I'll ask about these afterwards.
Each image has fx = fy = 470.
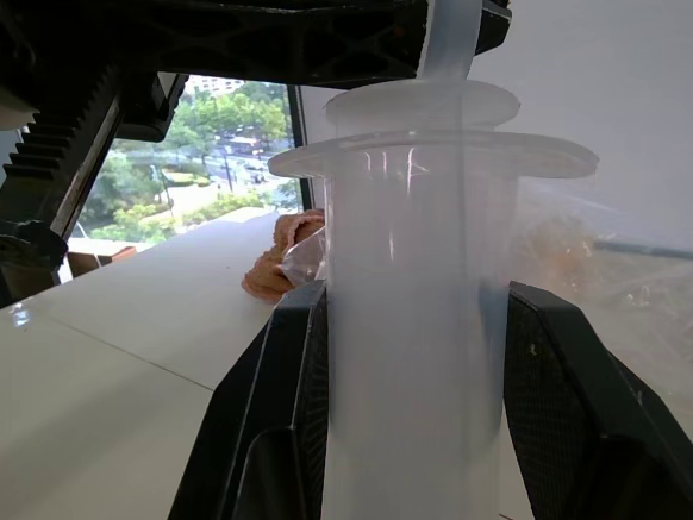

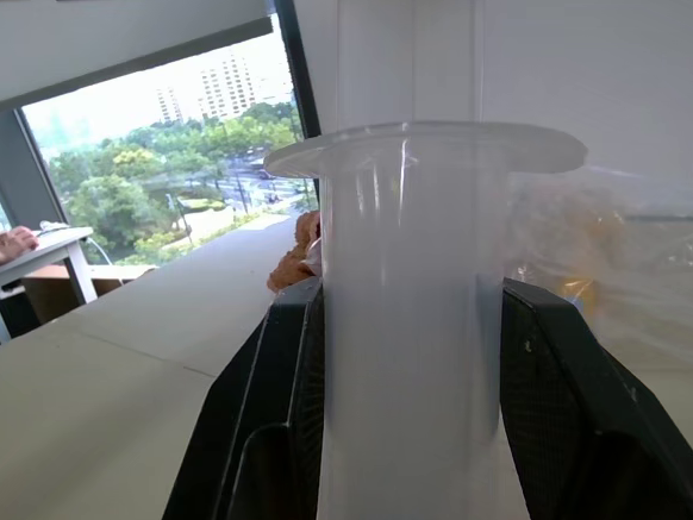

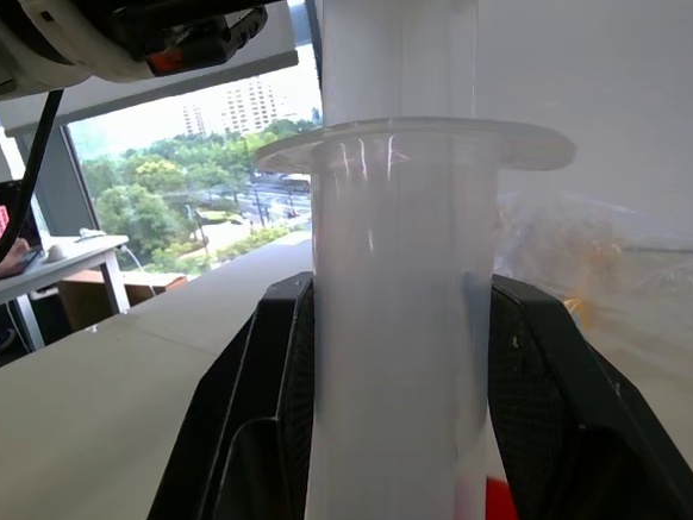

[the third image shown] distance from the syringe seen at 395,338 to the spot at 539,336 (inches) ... 0.9
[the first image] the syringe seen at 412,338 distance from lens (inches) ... 3.3
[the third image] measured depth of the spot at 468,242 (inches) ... 3.3
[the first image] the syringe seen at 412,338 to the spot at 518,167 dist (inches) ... 1.4
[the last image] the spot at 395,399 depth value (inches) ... 3.3
